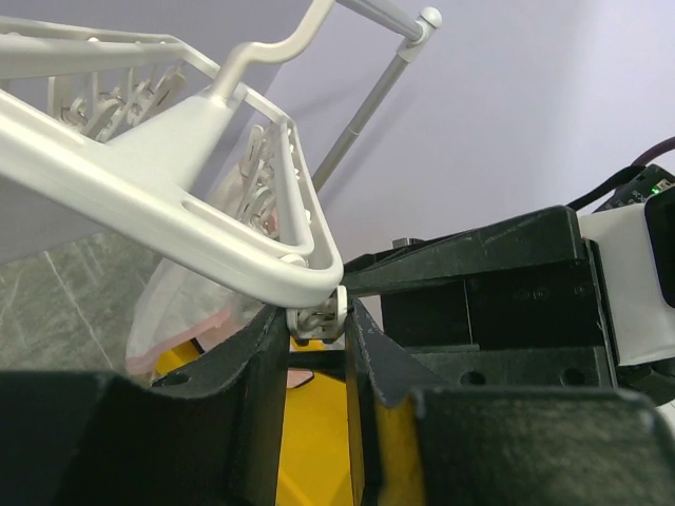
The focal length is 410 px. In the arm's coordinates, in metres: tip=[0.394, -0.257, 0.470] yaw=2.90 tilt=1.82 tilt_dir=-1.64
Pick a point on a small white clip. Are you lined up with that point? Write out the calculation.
Small white clip: pixel (319, 316)
Spot straight below the gripper: (319, 304)
Offset right in the picture ≈ 0.000 m
Offset up in the picture ≈ -0.005 m
Picture right, in the arm's axes = (cos(yaw), sin(yaw)) = (cos(2.90), sin(2.90)) = (-0.971, 0.239)
Picture up, in the arm's axes = (-sin(yaw), cos(yaw)) = (-0.239, -0.971)
Move = offset right · picture right + offset up · picture up = 0.000 · (-0.971, 0.239) + (-0.005) · (-0.239, -0.971) = (0.001, 0.005) m
Goal = tip + move = (0.394, -0.257) + (0.001, 0.005) = (0.395, -0.252) m
Length of the move = √(0.001² + 0.005²) = 0.005 m
Lined up (within 0.02 m)? 0.005 < 0.02, so yes
